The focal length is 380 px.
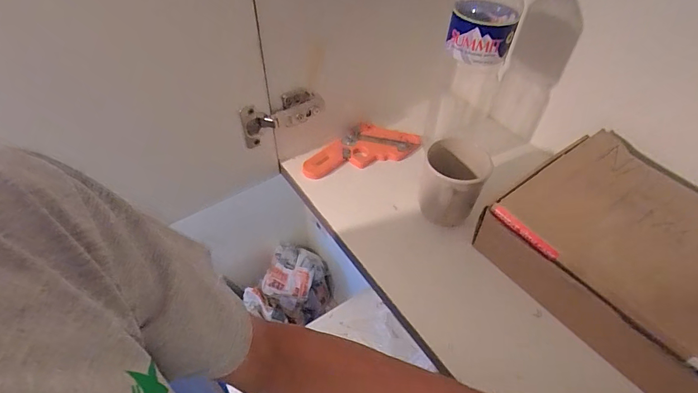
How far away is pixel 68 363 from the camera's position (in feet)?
0.562

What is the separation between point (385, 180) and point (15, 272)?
1.404 feet

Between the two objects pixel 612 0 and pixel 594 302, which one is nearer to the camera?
pixel 594 302

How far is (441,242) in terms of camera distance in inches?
18.46

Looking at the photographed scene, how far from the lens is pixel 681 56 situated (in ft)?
1.564

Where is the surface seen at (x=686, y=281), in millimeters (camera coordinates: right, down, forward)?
(312, 78, 352)

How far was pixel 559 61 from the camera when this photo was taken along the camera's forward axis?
1.781 ft

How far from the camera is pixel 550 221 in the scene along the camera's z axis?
39.8 centimetres

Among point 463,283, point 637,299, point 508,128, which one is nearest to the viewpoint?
point 637,299

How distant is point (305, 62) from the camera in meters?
0.469

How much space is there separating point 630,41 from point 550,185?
242 mm

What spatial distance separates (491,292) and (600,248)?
0.118 meters

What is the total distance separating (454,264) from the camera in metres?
0.455

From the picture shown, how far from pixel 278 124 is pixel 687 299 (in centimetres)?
46.7

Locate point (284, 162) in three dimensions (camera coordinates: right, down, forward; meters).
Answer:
(-0.094, -0.050, 0.555)

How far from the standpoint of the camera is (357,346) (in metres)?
0.349

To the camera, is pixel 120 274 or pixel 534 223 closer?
pixel 120 274

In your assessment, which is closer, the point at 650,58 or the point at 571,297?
the point at 571,297

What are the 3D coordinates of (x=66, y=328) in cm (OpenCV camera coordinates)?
(-13.0, 6.1, 17.5)

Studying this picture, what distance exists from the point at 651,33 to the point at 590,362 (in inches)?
16.15

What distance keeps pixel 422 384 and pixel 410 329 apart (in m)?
0.097

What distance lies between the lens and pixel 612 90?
53.2 cm

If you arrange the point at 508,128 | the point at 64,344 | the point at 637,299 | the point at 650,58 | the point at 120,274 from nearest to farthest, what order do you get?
the point at 64,344 → the point at 120,274 → the point at 637,299 → the point at 650,58 → the point at 508,128
